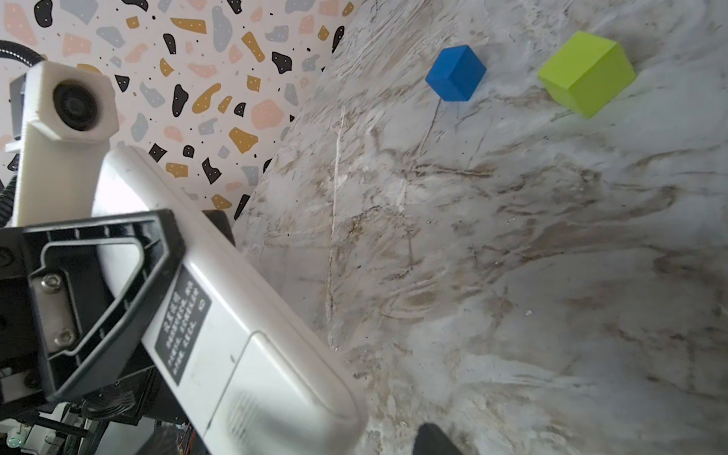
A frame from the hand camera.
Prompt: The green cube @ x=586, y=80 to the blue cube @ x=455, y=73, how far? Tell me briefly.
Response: They're about 107 millimeters apart.

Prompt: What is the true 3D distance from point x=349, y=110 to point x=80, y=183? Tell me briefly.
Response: About 381 millimeters, straight-line.

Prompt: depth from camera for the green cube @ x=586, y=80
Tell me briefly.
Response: 234 millimeters from the camera.

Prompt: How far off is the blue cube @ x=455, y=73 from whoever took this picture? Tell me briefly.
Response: The blue cube @ x=455, y=73 sits about 320 millimeters away.

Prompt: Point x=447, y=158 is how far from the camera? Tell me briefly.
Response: 321 millimeters from the camera.

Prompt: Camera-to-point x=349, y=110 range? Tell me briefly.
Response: Close to 495 millimeters.

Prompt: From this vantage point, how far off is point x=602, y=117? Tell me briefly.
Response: Looks like 246 millimeters.

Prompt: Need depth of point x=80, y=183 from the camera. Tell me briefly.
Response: Somewhere near 154 millimeters.

